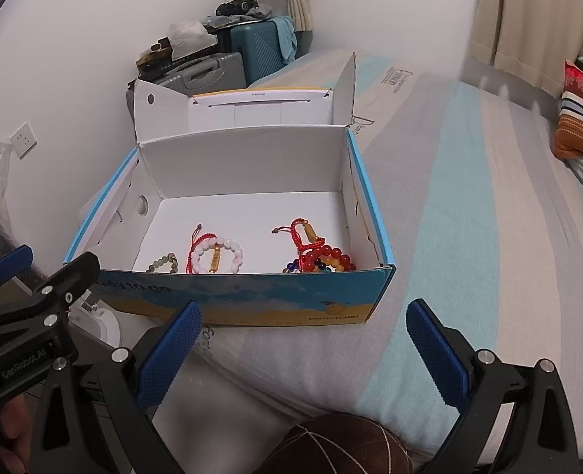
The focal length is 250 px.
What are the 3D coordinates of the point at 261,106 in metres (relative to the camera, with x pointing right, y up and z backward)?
(-0.072, 0.293, -0.518)

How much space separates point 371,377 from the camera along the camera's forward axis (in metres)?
0.233

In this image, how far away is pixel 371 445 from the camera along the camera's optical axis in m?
0.181

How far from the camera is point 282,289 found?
0.200 meters

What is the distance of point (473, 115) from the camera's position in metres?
0.643

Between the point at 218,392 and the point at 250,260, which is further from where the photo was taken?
the point at 218,392

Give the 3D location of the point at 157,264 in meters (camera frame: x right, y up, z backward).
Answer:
(-0.192, -0.039, -0.327)

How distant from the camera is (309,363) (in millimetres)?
254

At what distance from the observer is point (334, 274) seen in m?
0.181

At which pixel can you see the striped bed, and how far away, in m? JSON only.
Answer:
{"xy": [485, 211], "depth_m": 0.359}

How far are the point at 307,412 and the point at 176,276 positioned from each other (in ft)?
0.808

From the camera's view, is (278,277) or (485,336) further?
(485,336)

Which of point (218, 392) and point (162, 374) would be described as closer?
point (162, 374)

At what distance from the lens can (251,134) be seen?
0.335m

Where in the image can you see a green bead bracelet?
(162,263)

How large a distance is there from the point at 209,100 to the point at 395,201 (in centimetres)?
46.6

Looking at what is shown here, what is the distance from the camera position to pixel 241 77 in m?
0.885

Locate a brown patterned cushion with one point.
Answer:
(333, 458)

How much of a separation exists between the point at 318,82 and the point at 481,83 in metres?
0.826

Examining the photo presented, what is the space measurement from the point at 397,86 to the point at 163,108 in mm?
828
